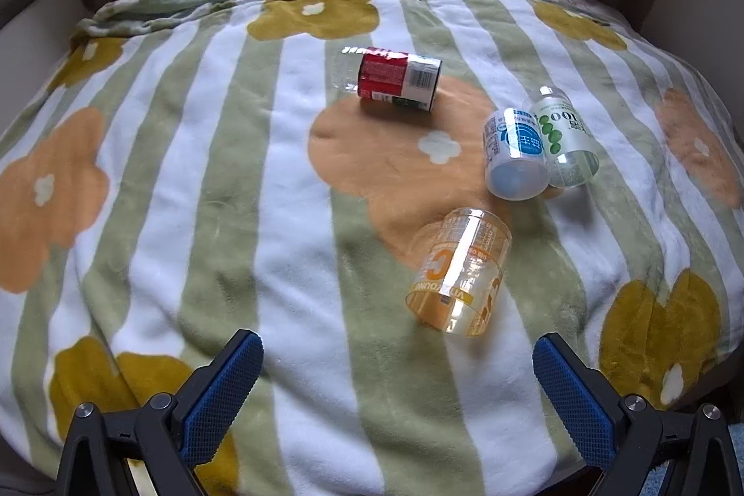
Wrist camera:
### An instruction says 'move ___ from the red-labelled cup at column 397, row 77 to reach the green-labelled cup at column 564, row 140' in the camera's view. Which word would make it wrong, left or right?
Left.

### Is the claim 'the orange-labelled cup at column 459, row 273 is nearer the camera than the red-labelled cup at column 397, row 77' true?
Yes.

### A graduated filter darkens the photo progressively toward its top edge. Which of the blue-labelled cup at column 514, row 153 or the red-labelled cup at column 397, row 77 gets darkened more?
The red-labelled cup.

